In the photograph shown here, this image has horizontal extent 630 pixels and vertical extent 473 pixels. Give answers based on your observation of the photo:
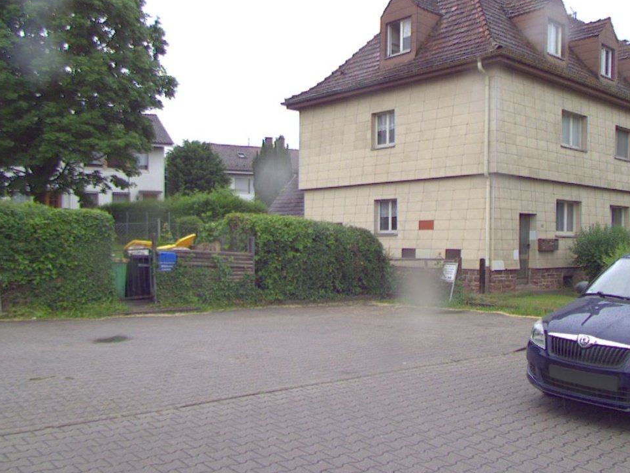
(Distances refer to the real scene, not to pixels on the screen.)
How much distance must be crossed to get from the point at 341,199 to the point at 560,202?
7.05m

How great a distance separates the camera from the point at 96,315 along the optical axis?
12206 millimetres

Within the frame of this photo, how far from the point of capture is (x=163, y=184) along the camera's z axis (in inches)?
1755

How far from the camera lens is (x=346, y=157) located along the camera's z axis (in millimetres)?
21502

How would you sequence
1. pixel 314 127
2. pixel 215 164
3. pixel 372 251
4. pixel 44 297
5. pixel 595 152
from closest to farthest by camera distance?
pixel 44 297 < pixel 372 251 < pixel 595 152 < pixel 314 127 < pixel 215 164

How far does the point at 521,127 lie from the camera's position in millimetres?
17939

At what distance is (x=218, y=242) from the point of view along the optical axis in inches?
639

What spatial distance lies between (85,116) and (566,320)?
23.9 metres

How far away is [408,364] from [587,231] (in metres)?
13.2

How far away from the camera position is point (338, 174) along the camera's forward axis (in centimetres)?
2177

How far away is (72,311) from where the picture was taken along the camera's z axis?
12336 mm

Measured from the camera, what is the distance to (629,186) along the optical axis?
74.0ft

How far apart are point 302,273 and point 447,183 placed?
17.4 feet

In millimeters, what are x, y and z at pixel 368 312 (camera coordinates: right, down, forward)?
(1173, 1603, 14124)

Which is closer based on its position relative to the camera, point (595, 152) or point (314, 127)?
point (595, 152)

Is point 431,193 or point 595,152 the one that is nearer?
point 431,193

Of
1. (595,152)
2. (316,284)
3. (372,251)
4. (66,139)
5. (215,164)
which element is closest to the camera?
(316,284)

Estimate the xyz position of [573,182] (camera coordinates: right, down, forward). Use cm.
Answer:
(810, -161, 2017)

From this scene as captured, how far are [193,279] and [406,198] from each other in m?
7.94

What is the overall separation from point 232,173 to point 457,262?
139ft

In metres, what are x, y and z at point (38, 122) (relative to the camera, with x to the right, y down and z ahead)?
(-11.09, -4.41, 26.53)

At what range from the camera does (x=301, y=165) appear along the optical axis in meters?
23.2
